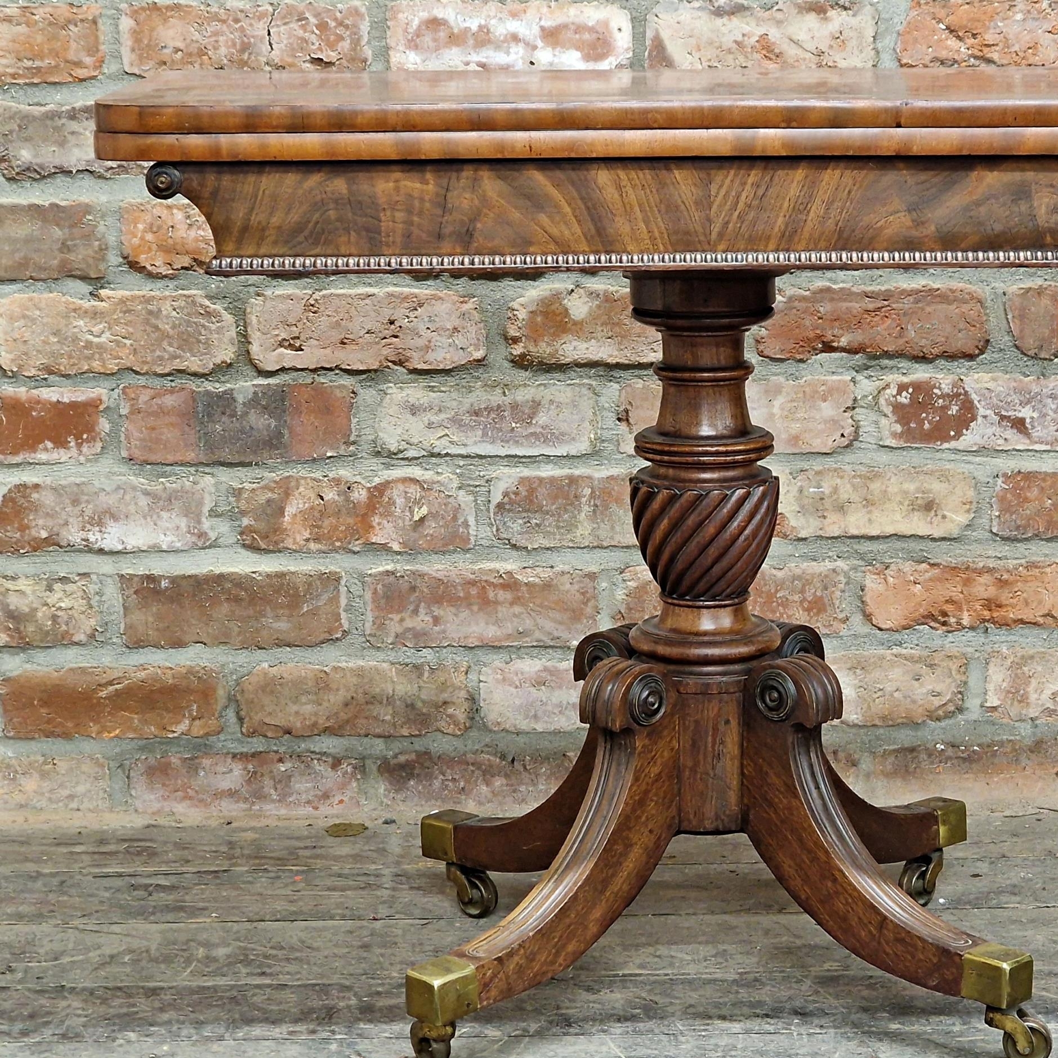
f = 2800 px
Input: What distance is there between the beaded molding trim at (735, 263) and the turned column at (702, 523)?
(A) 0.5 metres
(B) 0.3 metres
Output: (B)
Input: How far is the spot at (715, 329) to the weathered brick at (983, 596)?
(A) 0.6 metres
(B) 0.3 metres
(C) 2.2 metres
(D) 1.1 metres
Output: (A)
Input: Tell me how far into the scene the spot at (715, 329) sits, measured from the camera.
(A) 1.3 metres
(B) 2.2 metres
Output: (B)
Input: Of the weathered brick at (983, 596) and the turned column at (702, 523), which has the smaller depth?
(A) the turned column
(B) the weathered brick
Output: (A)
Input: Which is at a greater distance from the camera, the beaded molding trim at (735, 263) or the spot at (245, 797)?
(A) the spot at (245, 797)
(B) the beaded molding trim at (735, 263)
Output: (A)
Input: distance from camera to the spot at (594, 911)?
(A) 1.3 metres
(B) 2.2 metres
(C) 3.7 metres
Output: (B)
